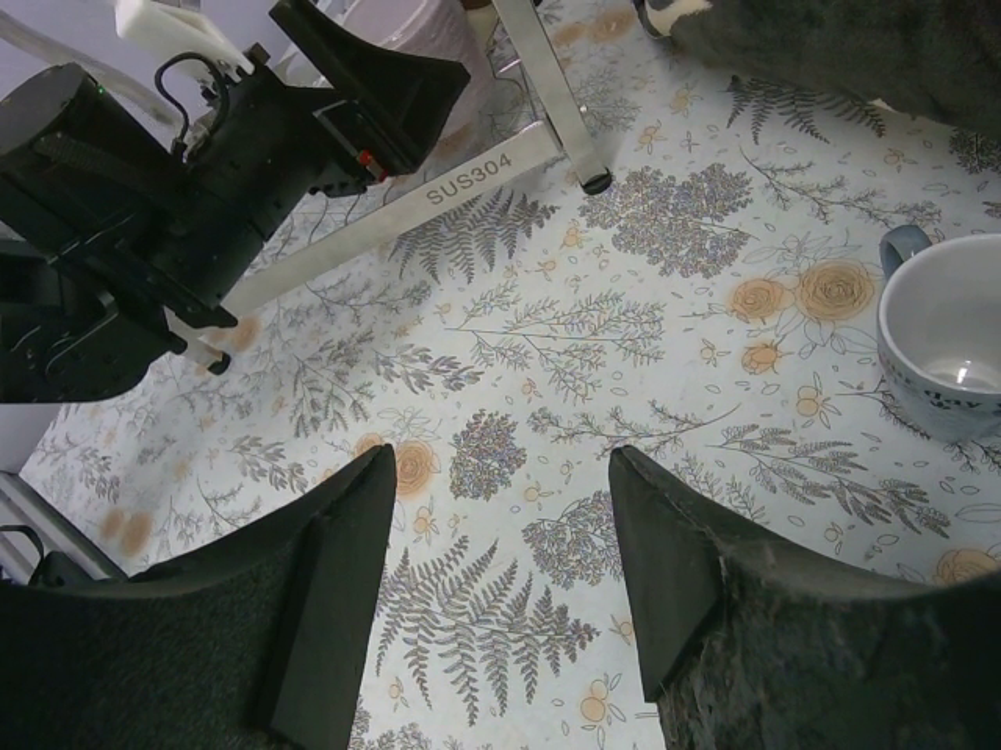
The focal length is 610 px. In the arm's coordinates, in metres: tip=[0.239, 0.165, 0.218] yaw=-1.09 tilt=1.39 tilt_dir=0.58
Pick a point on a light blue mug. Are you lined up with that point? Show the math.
Light blue mug: at (947, 336)
Going straight down, the gripper lands at: (694, 588)
Offset right in the image ≈ 0.135 m
Offset up in the image ≈ 0.097 m
Image right, in the arm's axes = (cos(yaw), sin(yaw)) = (cos(-1.09), sin(-1.09)) = (0.462, -0.887)
Image up, in the arm's axes = (-sin(yaw), cos(yaw)) = (0.887, 0.462)
Move = offset right × image right + offset up × image up = 0.135 × (0.462, -0.887) + 0.097 × (0.887, 0.462) = (0.148, -0.075) m
Goal = tip + move = (0.239, 0.165) + (0.148, -0.075) = (0.387, 0.090) m
Length of the move = √(0.148² + (-0.075)²) = 0.166 m
Lined up (within 0.02 m)? 0.166 ≥ 0.02, so no
